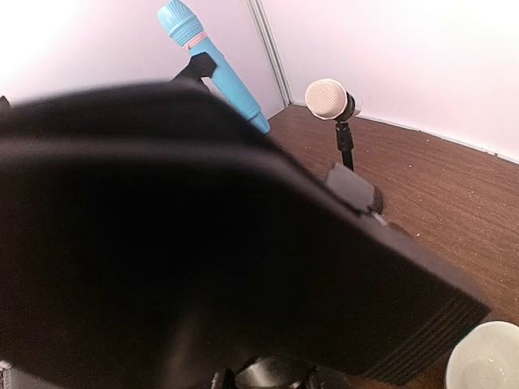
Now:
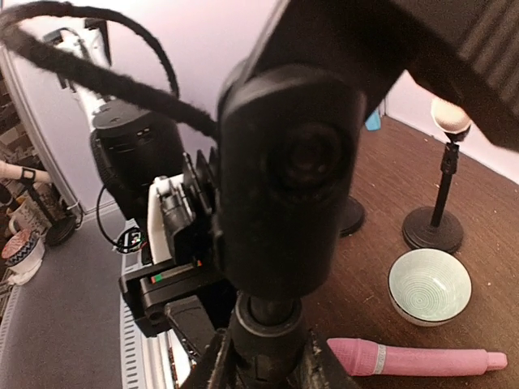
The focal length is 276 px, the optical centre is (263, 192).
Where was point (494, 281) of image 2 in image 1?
[422, 230]
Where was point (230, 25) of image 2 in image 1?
[122, 65]
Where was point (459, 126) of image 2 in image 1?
[334, 112]
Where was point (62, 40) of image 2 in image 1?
out of view
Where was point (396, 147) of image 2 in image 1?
[305, 133]
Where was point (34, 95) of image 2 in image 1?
out of view
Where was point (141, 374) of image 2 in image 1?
out of view
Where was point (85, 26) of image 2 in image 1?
out of view
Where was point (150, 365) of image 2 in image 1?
out of view
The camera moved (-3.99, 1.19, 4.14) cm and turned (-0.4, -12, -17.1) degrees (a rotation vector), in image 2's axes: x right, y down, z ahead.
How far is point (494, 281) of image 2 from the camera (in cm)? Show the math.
In image 1: (422, 230)
Lens distortion: too large to triangulate
Depth by eye ≈ 29.6 cm
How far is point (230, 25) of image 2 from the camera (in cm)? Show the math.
In image 1: (122, 65)
Lens distortion: too large to triangulate
Depth by eye ≈ 59.4 cm
